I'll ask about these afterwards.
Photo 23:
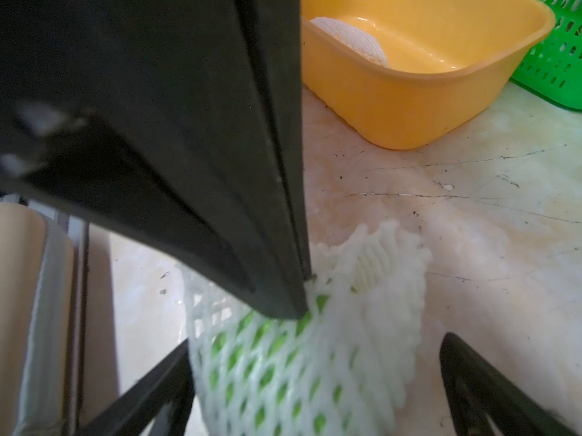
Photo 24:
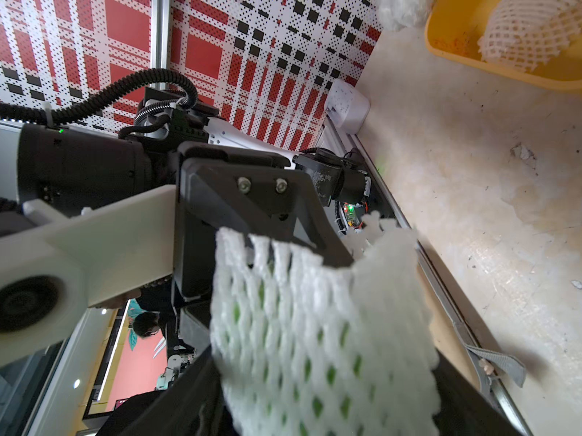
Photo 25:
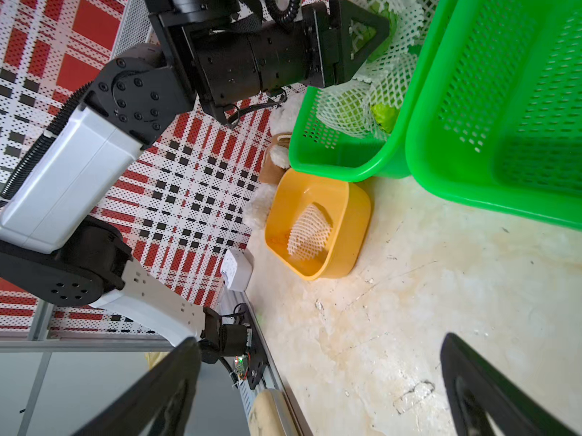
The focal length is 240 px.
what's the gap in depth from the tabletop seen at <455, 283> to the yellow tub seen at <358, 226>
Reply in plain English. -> Just about 10.6 cm.
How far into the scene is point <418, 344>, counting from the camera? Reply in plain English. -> Its depth is about 26.0 cm.
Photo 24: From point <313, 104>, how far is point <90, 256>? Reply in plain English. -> Straight line: 65.8 cm.
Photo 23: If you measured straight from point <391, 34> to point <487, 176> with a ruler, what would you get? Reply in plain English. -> Close to 21.2 cm.
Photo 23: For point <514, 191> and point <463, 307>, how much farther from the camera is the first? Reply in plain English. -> The gap is 3.2 cm.
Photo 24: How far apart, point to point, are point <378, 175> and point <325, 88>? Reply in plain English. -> 32.9 cm
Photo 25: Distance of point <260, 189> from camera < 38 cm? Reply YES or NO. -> NO.
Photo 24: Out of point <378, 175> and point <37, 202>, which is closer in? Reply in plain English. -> Going with point <37, 202>.
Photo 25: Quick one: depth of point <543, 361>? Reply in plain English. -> I'd say 17.4 cm.
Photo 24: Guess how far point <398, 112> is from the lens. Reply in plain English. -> 41.9 cm or so.
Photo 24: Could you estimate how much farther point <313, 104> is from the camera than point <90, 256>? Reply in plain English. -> Around 56.2 cm, I think.
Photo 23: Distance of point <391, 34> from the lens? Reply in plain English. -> Approximately 28.1 cm.
